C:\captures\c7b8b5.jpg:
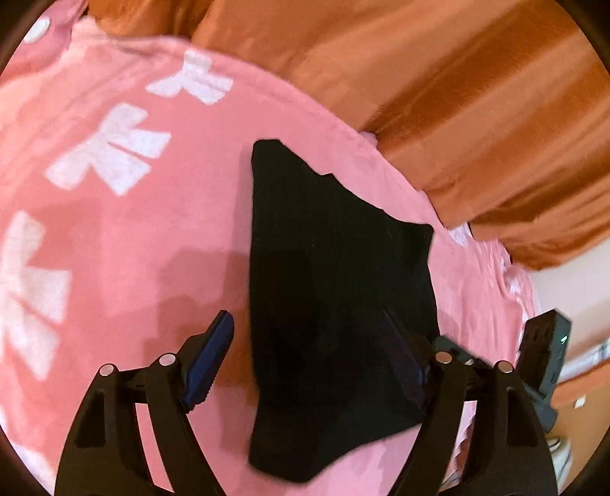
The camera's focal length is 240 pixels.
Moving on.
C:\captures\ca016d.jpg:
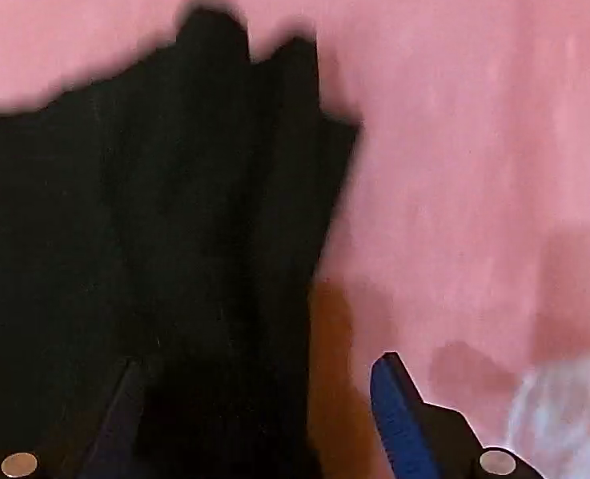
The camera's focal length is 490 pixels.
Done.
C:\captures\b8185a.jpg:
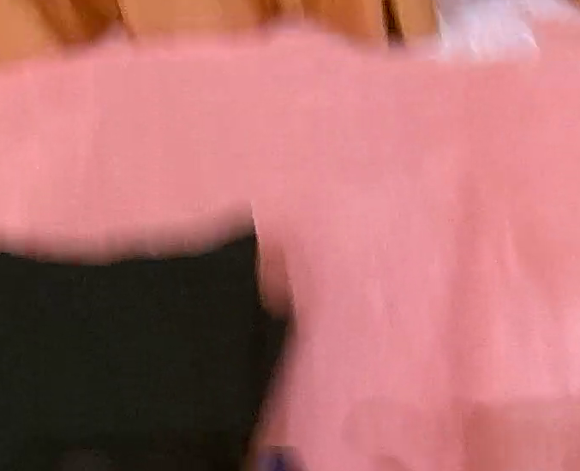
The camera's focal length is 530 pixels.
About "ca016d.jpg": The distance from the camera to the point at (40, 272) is 17cm.
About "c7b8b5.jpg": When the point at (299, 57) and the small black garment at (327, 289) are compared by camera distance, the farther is the point at (299, 57).
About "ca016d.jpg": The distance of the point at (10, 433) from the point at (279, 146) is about 15cm.
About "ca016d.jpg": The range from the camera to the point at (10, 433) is 15cm.
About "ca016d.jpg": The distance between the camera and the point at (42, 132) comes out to 21cm.
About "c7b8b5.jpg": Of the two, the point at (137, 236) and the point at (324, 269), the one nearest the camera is the point at (137, 236).
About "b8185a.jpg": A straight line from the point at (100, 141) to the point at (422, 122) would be 20cm long.
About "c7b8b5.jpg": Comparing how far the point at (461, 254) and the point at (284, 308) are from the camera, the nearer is the point at (284, 308).
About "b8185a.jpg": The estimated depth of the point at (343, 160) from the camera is 29cm.
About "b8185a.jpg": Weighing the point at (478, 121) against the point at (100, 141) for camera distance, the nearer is the point at (478, 121).
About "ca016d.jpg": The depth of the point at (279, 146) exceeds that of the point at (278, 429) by 4cm.
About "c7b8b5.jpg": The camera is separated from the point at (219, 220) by 16cm.
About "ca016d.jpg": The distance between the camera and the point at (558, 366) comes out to 14cm.
